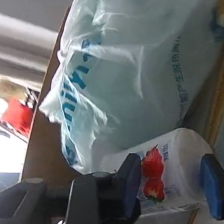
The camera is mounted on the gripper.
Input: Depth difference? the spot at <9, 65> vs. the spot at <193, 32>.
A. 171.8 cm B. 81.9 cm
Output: A
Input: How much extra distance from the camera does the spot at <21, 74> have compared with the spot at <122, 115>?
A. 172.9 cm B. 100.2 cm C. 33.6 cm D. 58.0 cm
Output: A
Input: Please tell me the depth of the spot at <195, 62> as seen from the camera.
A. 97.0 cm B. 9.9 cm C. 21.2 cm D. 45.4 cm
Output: C
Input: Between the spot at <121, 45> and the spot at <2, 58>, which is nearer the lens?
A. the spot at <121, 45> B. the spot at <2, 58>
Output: A
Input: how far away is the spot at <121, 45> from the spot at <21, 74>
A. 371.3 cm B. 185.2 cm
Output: B
